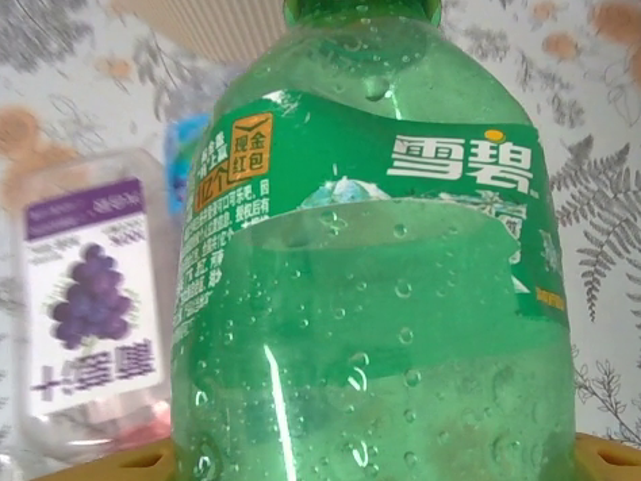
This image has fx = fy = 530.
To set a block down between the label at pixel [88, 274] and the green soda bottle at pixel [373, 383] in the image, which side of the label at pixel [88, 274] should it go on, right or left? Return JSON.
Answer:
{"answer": "right"}
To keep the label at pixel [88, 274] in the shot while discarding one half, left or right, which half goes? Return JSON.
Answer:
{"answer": "right"}
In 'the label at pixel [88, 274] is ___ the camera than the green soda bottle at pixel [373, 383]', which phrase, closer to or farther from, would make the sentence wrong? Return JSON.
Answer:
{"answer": "closer to"}
